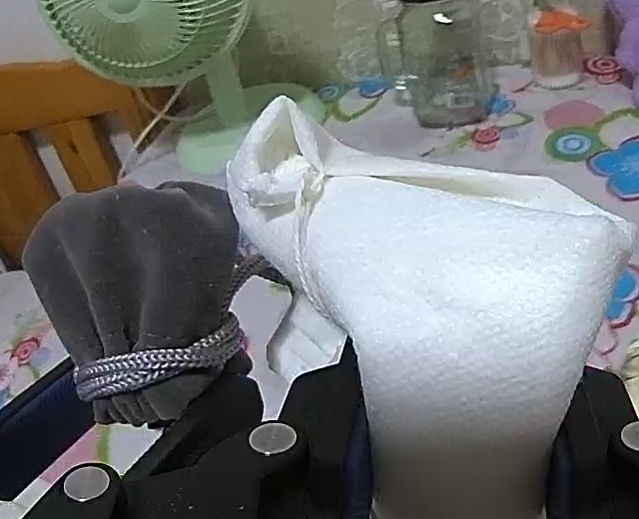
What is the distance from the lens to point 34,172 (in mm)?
925

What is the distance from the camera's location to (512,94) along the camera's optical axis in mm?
584

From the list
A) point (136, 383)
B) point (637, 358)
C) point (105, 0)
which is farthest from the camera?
point (105, 0)

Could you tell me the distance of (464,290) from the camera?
0.270 feet

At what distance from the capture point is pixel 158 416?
0.416 feet

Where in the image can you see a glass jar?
[445,60]

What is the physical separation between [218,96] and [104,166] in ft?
1.040

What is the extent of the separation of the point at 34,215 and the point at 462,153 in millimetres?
767

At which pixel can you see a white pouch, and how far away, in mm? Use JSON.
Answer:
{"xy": [461, 280], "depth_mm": 83}

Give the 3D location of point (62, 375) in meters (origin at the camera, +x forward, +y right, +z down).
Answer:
(0.144, -0.065, 0.030)

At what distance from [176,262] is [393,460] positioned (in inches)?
2.47

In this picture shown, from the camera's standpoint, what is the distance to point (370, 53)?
2.253 feet

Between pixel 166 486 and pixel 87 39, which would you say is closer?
pixel 166 486

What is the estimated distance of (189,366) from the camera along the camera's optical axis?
0.128 metres

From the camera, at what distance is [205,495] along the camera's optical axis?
0.245 feet

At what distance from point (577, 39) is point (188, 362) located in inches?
21.58

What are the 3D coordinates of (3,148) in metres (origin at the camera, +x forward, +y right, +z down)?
(0.899, -0.523, -0.156)

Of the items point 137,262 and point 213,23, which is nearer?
point 137,262

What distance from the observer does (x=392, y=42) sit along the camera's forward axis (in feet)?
2.208
